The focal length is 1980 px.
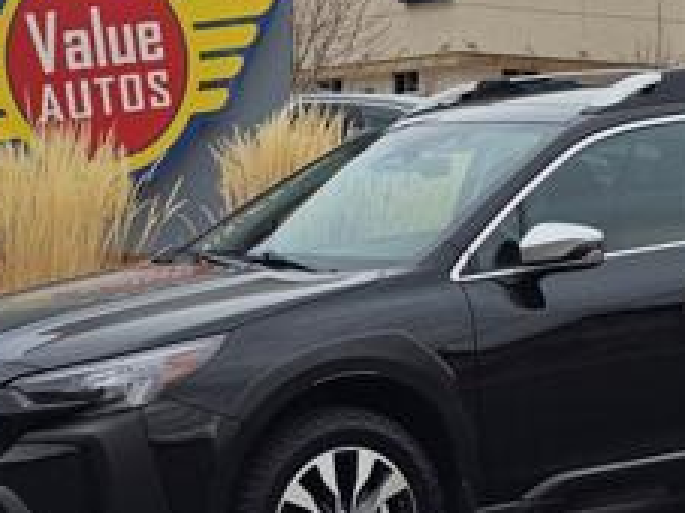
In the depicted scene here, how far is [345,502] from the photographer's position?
6.51 meters

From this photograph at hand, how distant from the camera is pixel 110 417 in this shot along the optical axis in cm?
621

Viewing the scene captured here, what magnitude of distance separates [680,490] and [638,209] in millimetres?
1043

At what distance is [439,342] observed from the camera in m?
6.66

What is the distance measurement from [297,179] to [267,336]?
1819 mm

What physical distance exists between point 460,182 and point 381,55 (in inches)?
1659

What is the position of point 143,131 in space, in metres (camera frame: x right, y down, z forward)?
(-1.17, -0.74, 11.81)

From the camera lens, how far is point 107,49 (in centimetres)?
1168

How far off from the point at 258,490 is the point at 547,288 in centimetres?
131

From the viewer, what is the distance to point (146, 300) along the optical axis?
6.77 meters

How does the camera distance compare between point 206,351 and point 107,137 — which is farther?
point 107,137

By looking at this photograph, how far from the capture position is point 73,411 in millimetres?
6246

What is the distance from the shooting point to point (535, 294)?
6885mm

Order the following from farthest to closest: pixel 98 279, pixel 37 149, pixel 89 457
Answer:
pixel 37 149 → pixel 98 279 → pixel 89 457

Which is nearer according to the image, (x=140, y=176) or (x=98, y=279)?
(x=98, y=279)

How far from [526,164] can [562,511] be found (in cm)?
125

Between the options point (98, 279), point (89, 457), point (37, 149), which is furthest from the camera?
point (37, 149)

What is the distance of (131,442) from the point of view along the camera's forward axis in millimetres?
6196

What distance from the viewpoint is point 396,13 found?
49.7 meters

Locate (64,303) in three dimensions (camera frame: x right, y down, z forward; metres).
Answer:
(-0.96, 0.16, 6.93)

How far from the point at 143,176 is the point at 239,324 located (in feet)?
18.1

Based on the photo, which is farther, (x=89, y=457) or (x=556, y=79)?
(x=556, y=79)

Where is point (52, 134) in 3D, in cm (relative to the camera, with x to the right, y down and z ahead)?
(-156, -66, 1083)
